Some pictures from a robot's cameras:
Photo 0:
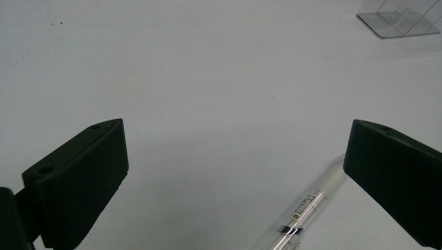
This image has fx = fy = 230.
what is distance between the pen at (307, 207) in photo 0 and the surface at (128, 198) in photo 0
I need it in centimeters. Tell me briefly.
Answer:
Around 12 cm, point to point.
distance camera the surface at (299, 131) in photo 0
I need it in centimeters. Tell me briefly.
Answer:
Roughly 20 cm.
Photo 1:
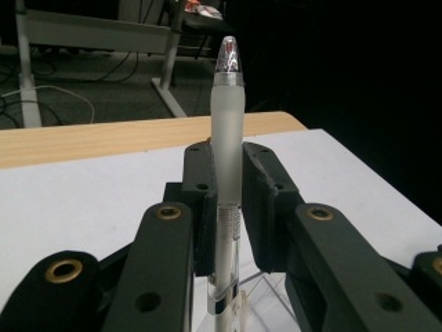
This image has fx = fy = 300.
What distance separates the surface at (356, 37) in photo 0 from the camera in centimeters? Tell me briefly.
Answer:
About 30 cm from the camera.
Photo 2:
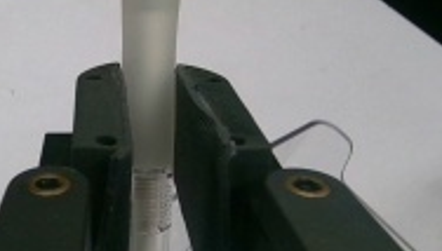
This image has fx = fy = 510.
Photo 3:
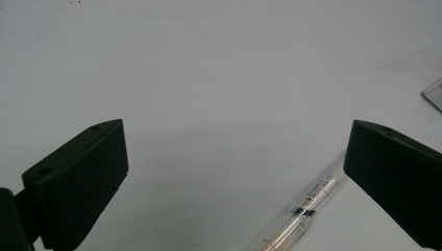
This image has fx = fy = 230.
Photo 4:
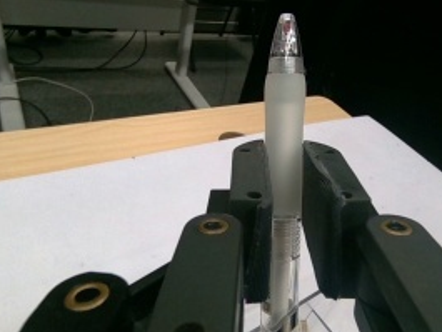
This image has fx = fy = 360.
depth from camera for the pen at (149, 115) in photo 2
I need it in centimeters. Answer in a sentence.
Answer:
The pen at (149, 115) in photo 2 sits about 10 cm away.
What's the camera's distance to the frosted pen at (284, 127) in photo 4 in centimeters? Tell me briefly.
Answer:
Around 10 cm.
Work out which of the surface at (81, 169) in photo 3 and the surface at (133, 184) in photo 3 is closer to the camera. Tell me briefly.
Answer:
The surface at (81, 169) in photo 3, I think.
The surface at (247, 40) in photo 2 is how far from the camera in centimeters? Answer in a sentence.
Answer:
I'd say 39 cm.
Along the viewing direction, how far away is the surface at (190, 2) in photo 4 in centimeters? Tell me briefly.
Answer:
Approximately 163 cm.
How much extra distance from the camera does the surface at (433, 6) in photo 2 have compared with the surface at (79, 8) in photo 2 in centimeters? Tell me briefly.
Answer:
Around 48 cm deeper.
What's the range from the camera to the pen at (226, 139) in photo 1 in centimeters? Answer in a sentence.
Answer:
It's about 10 cm away.
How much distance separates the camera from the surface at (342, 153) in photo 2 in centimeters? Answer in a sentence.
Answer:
That's 35 cm.
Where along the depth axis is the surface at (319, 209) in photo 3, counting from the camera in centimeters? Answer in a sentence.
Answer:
I'd estimate 16 cm.
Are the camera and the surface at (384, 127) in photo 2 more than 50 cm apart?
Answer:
No.
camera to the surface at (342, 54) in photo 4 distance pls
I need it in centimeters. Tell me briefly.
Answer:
Depth: 111 cm.
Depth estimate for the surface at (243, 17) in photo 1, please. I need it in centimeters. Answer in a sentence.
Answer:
The camera is 148 cm from the surface at (243, 17) in photo 1.
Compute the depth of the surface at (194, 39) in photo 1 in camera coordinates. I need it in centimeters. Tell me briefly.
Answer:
Somewhere near 237 cm.
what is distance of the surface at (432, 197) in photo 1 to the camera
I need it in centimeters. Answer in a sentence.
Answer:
I'd estimate 76 cm.
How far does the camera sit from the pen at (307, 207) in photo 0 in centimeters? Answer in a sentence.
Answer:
It's about 16 cm away.
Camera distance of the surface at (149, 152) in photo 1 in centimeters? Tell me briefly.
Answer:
Depth: 41 cm.
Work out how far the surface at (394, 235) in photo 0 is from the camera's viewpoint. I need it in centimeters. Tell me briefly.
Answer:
Roughly 16 cm.
